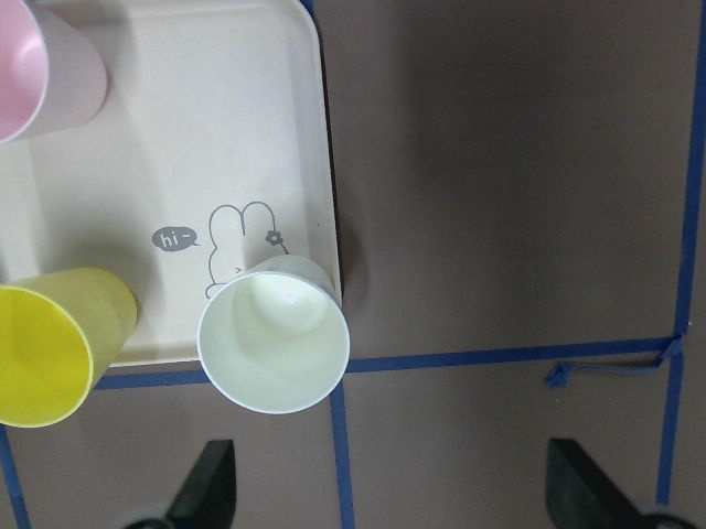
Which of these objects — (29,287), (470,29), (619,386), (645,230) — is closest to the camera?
(29,287)

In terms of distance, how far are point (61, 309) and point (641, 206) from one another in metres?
0.344

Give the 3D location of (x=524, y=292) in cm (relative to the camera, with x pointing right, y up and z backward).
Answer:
(11.3, -1.7, -34.3)

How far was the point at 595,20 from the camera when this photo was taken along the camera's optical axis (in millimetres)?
302

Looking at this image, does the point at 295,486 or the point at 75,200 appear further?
the point at 295,486

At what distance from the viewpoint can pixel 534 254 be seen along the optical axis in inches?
13.26

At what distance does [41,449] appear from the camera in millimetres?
363

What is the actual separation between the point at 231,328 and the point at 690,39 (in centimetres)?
32.5

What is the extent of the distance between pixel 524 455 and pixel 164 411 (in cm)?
26.0

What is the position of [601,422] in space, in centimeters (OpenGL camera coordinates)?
(17.7, -11.2, -36.8)

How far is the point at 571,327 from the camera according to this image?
0.350 meters

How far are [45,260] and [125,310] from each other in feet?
0.225

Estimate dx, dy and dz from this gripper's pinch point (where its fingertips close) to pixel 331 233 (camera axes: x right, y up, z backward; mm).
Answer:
(-28, 79, -165)

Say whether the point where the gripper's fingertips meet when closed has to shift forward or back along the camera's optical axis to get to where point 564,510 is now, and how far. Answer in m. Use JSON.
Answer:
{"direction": "back", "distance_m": 0.026}

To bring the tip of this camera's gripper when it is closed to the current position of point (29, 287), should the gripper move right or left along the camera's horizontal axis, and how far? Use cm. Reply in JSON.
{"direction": "left", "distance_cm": 17.4}

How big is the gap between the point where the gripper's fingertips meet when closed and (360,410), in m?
0.207

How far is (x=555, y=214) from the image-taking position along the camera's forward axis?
1.083 feet

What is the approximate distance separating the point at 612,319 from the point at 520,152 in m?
0.133

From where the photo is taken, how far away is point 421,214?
1.078 ft

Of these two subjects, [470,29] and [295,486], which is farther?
[295,486]

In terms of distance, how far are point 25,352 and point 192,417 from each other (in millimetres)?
114

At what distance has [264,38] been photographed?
299 millimetres

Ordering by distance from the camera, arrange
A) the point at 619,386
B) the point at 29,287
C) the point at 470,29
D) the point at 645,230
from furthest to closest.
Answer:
1. the point at 619,386
2. the point at 645,230
3. the point at 470,29
4. the point at 29,287

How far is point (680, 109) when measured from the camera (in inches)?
12.43

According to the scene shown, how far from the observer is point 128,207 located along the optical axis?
0.322 m

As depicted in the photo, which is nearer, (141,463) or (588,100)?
(588,100)

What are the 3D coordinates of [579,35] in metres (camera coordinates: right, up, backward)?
(0.133, 0.138, -0.304)
